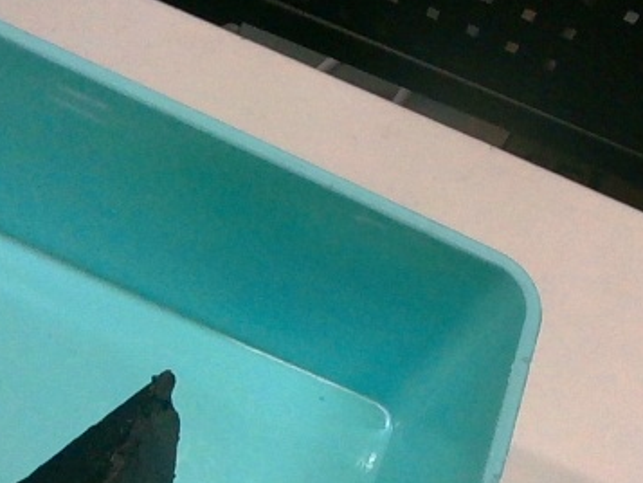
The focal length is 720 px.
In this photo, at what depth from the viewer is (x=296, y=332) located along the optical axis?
237mm

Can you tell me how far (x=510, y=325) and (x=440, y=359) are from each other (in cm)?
4.4

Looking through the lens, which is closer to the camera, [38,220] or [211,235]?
[211,235]

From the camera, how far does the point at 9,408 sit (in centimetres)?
23.6

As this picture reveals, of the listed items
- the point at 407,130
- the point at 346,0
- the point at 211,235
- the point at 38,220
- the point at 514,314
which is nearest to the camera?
the point at 514,314

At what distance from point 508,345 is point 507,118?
0.540 m

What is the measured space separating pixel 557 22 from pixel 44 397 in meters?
0.492

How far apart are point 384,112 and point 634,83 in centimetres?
36.8

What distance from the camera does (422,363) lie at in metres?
0.220

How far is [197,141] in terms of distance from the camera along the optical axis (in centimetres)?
18.0

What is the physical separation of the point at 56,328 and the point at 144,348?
0.029 m

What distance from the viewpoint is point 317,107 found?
1.048 ft

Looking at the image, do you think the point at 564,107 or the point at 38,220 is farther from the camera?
the point at 564,107

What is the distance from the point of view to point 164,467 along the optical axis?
0.322ft

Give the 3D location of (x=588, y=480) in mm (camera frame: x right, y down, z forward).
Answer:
(97, 87, 252)

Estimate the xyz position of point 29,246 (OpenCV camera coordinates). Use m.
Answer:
(-0.099, 0.002, 0.261)

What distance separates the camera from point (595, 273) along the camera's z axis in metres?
0.298

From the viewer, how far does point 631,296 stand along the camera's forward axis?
29.5 cm

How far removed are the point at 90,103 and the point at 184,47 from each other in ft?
0.492

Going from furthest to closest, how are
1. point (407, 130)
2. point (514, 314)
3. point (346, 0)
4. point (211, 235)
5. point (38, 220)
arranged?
1. point (346, 0)
2. point (407, 130)
3. point (38, 220)
4. point (211, 235)
5. point (514, 314)

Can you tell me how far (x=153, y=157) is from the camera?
19.2 cm

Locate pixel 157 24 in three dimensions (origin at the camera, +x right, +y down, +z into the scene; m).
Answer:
(-0.072, -0.097, 0.333)

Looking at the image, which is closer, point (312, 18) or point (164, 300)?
point (164, 300)
